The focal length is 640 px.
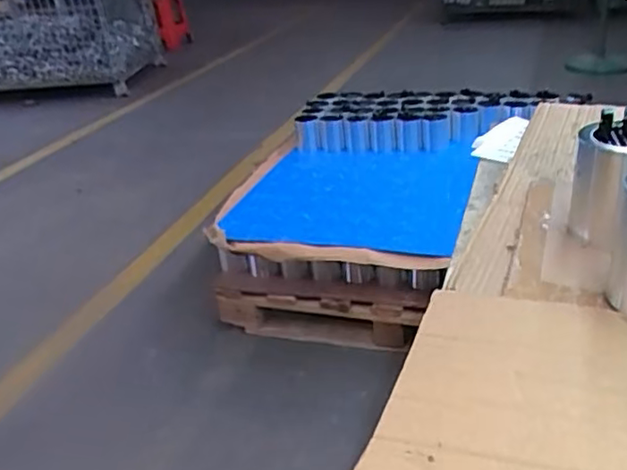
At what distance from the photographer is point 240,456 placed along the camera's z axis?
156.5 cm

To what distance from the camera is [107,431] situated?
1.674 metres

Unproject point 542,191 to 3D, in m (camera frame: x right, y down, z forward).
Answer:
(0.280, -0.053, 0.764)

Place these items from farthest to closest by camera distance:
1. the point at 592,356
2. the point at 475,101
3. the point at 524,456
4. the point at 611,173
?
1. the point at 475,101
2. the point at 611,173
3. the point at 592,356
4. the point at 524,456

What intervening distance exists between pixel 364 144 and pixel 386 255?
73.6cm

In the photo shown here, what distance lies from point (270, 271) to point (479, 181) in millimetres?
1015

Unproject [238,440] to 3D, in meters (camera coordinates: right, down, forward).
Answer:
(-0.185, 0.511, 1.594)

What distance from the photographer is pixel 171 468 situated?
158.8 cm

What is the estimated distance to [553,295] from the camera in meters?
0.579

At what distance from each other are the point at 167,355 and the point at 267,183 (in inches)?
24.54

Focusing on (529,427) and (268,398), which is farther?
(268,398)

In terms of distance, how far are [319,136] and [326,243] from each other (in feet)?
2.452

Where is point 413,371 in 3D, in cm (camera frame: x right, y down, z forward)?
(7.8, 10.7, 49.5)

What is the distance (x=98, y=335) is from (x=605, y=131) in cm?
162.3

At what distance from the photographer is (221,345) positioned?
6.008ft

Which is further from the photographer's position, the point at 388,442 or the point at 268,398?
the point at 268,398

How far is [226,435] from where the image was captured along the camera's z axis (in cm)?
161.7

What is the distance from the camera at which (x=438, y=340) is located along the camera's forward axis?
1.720 feet

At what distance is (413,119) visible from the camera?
7.293ft

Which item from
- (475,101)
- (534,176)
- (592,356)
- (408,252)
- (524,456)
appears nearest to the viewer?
(524,456)

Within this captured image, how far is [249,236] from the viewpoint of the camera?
178.8 centimetres

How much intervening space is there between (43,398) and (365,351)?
87.3 cm

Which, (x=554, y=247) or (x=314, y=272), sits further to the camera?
(x=314, y=272)
